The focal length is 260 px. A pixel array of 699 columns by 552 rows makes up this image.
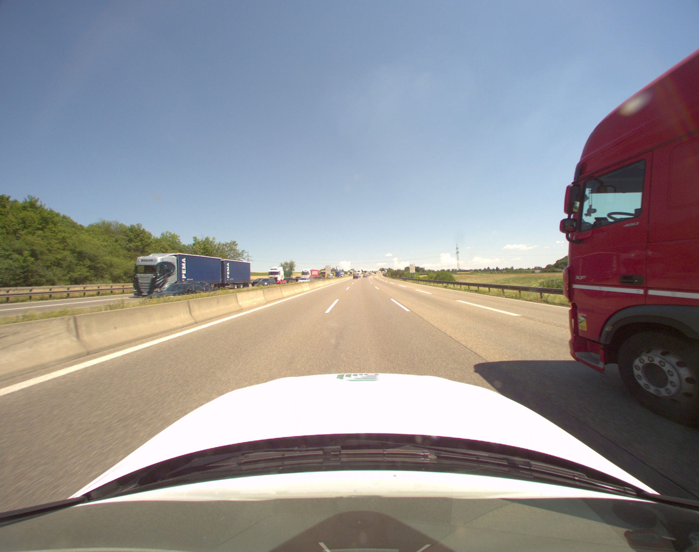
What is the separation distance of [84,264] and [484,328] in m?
48.4

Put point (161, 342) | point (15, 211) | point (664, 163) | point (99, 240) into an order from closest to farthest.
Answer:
point (664, 163)
point (161, 342)
point (15, 211)
point (99, 240)

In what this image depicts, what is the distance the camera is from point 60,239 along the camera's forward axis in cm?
3487

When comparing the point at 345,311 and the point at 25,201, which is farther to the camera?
the point at 25,201

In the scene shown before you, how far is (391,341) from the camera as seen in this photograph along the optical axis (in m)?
6.09

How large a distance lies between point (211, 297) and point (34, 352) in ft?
18.8

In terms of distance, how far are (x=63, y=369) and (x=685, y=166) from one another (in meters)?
8.90

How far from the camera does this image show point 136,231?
51149 millimetres

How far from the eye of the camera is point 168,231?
69.0 metres

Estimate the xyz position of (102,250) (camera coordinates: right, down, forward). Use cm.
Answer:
(-3571, -338, 3701)

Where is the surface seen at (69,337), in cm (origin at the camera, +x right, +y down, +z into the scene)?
(-562, 122, 516)

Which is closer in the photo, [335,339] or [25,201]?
[335,339]

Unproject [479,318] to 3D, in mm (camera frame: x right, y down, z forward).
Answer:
(4318, 1515, 9030)

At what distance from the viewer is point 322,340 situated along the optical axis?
20.6ft

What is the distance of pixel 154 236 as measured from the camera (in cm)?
5783

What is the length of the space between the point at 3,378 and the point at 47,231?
50.6m

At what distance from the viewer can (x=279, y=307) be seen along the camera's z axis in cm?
1317

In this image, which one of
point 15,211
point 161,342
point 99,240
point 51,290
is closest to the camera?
point 161,342

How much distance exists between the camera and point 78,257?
35.2 meters

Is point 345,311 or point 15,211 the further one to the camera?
point 15,211

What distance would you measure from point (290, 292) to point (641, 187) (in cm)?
2065

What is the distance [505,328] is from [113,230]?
6884 centimetres

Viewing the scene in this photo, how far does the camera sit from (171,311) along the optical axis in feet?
26.3
